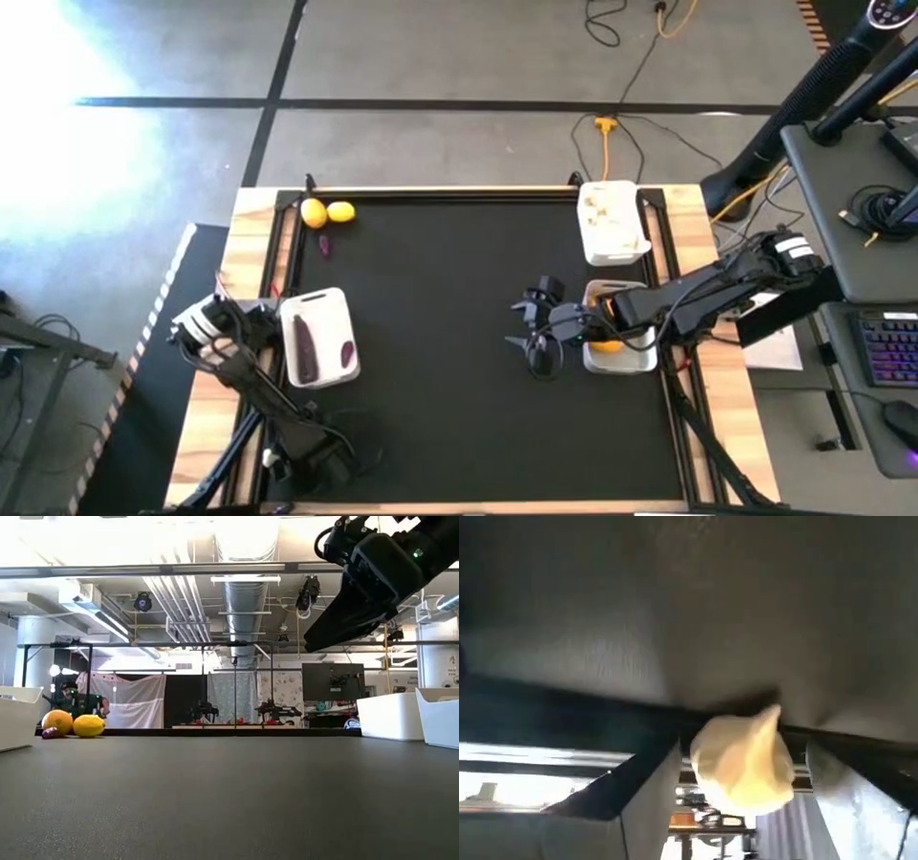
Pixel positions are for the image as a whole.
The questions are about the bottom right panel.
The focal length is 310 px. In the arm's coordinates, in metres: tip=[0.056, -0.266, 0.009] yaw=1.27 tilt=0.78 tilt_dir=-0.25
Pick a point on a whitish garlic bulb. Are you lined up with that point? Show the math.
Whitish garlic bulb: at (741, 760)
Where the gripper would land if it went straight down: (744, 746)
Offset right in the image ≈ -0.003 m
Offset up in the image ≈ 0.014 m, ignoring height (the point only appears below the landing spot because of the viewpoint)
Image right, in the arm's axes = (cos(yaw), sin(yaw)) = (cos(1.27), sin(1.27)) = (0.296, 0.955)
Image up, in the arm's axes = (-sin(yaw), cos(yaw)) = (-0.955, 0.296)
Move = offset right × image right + offset up × image up = -0.003 × (0.296, 0.955) + 0.014 × (-0.955, 0.296) = (-0.014, 0.001) m
Target = tip + move = (0.056, -0.266) + (-0.014, 0.001) = (0.042, -0.265) m
Length of the move = √((-0.014)² + 0.001²) = 0.014 m
Lined up (within 0.02 m)? 0.014 < 0.02, so yes
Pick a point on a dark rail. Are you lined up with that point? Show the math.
Dark rail: at (559, 708)
Where the gripper would land if it went straight down: (744, 746)
Offset right in the image ≈ -0.060 m
Offset up in the image ≈ 0.015 m
Image right, in the arm's axes = (cos(yaw), sin(yaw)) = (cos(1.27), sin(1.27)) = (0.296, 0.955)
Image up, in the arm's axes = (-sin(yaw), cos(yaw)) = (-0.955, 0.296)
Move = offset right × image right + offset up × image up = -0.060 × (0.296, 0.955) + 0.015 × (-0.955, 0.296) = (-0.032, -0.053) m
Target = tip + move = (0.056, -0.266) + (-0.032, -0.053) = (0.024, -0.319) m
Length of the move = √((-0.032)² + (-0.053)²) = 0.062 m
Lined up (within 0.02 m)? 0.062 ≥ 0.02, so no
